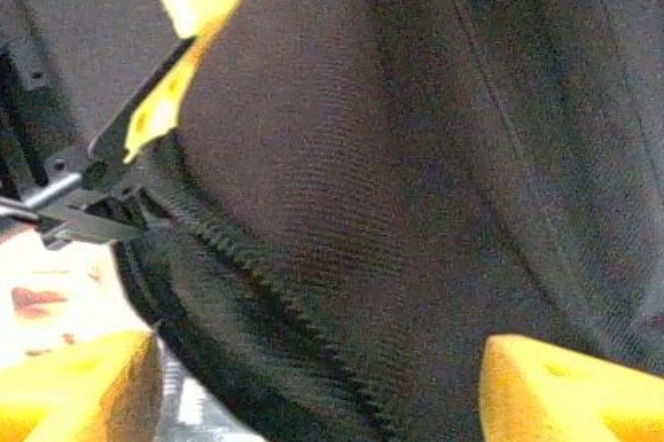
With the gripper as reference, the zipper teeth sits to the left.
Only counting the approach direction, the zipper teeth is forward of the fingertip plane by 3.2 centimetres.
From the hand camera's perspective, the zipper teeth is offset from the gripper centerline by 0.9 centimetres up.
